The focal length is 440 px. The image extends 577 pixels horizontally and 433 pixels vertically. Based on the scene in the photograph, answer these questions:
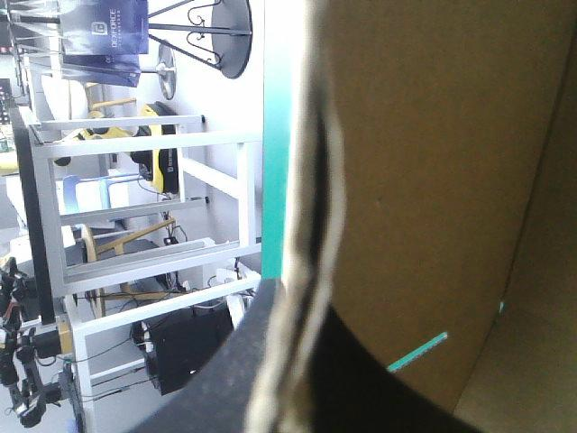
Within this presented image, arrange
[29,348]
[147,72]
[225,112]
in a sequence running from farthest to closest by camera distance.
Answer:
[147,72], [225,112], [29,348]

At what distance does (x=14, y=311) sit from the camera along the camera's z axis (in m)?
2.06

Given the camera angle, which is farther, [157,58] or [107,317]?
[157,58]

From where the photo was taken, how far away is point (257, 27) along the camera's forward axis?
2355 mm

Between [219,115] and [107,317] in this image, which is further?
[219,115]

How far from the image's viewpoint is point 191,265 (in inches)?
87.92

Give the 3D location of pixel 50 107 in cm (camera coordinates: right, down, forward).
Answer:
(-184.8, -68.4, 354.4)

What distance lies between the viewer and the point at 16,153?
166.9cm

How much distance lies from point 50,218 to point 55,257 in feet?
0.55

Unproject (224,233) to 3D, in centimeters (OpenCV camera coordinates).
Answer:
(-41.5, 26.7, 307.9)

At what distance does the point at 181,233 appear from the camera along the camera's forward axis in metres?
3.80

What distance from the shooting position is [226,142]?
7.137 feet

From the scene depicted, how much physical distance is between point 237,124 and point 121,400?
1776 mm

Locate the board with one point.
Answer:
(433,162)

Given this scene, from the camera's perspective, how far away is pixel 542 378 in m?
0.26

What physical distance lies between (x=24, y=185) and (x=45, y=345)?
0.72 m

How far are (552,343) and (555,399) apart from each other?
32mm

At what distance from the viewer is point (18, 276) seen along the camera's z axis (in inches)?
91.61
